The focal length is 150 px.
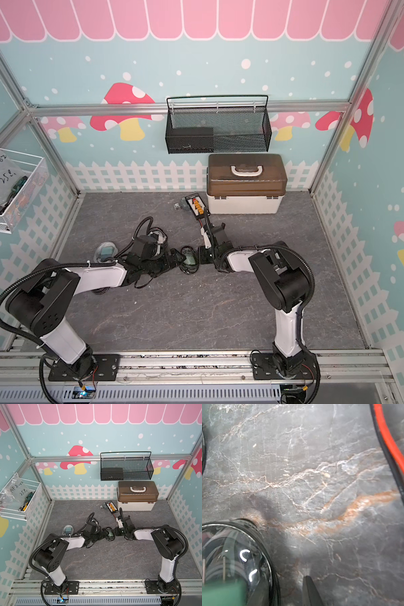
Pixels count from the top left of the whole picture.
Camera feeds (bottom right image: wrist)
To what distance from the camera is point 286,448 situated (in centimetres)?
12.3

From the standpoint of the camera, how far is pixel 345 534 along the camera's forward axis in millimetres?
99

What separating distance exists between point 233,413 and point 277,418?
2.28 inches

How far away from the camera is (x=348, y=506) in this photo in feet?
0.33

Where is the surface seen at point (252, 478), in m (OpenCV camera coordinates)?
(-0.045, -0.022, 0.129)

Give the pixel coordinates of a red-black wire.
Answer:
[397,462]

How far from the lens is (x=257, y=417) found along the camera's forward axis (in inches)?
5.49

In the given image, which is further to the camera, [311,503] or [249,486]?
[249,486]

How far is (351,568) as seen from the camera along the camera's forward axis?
0.311 feet

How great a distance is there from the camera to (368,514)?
9.7 cm

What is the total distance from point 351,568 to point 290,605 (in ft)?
0.15

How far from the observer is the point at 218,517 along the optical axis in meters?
0.14

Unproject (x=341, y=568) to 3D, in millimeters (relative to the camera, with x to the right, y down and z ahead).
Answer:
(23, 36, 96)

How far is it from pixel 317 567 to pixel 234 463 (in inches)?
4.50

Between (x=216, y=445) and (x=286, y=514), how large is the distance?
11.3cm

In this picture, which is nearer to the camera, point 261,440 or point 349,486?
point 349,486

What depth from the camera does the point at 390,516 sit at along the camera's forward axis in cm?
9.3
